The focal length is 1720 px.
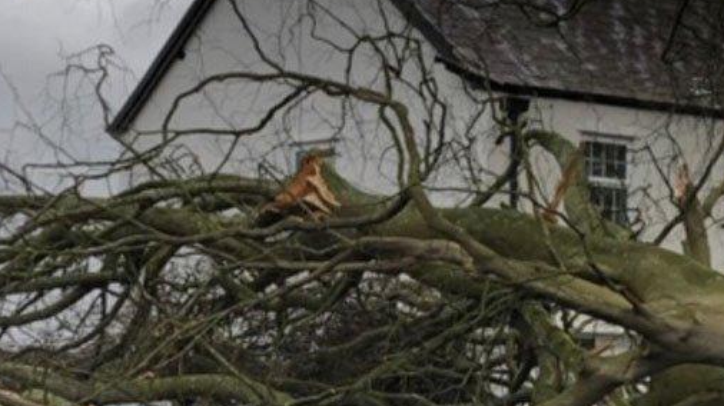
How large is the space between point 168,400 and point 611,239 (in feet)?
12.9

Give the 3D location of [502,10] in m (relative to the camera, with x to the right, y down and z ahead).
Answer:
(1.90, -2.59, 23.24)

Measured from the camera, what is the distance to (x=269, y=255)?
1301 cm

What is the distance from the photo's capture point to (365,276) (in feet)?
48.5

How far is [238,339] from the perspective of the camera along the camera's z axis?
1438cm

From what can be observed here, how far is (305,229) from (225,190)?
1.05 metres

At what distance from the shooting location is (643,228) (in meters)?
15.2

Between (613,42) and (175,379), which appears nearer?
(175,379)

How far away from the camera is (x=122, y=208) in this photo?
44.2 ft

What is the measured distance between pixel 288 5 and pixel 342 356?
8.33 meters

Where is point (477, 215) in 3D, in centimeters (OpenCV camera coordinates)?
(89, 9, 1334)

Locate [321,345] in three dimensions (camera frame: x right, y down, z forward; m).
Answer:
(-0.35, 1.23, 14.94)

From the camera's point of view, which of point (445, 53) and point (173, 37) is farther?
point (173, 37)

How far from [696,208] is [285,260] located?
12.0 ft

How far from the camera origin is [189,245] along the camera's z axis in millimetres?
13008

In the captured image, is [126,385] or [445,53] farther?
[445,53]

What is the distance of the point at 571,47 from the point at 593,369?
37.8 feet

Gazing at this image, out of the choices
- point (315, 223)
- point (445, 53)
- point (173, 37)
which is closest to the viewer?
point (315, 223)

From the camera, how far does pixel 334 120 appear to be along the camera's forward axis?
22.5 metres

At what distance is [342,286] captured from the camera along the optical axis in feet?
45.1

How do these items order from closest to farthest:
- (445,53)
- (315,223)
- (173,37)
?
(315,223) → (445,53) → (173,37)

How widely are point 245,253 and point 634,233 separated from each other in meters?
3.50

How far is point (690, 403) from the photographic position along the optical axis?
1258 cm
